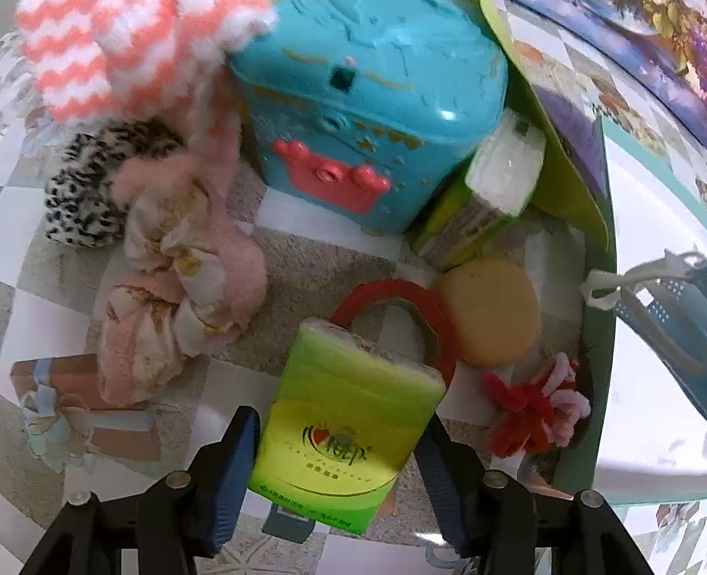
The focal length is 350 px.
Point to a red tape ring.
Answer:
[399, 308]

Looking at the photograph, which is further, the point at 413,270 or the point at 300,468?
the point at 413,270

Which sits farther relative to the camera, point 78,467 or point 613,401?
point 613,401

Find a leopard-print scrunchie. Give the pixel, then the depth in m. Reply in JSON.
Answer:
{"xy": [90, 196], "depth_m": 0.116}

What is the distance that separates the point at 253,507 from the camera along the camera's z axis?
0.12 meters

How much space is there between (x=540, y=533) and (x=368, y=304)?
10.9 cm

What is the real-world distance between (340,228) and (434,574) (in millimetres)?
170

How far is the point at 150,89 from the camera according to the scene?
8.4 centimetres

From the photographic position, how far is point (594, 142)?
116 millimetres

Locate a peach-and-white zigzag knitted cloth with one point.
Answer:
(131, 24)

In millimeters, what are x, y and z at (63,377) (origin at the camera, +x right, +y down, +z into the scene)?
(-140, 39, 118)

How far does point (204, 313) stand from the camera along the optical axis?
0.11 m

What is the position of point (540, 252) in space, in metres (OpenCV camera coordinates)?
(0.100, -0.021, 0.165)

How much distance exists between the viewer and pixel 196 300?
10.7 cm

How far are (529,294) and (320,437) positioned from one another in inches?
4.37

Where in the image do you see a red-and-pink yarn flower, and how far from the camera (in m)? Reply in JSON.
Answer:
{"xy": [538, 409], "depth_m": 0.124}

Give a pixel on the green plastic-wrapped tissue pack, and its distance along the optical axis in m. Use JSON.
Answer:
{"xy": [347, 425], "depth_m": 0.096}

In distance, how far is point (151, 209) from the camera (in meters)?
0.10

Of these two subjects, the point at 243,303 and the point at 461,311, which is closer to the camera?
the point at 243,303

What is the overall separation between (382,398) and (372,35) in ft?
0.34

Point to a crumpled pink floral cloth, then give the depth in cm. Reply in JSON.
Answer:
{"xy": [177, 299], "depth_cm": 11.1}

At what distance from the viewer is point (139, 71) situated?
77mm

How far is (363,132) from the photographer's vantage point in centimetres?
8.7
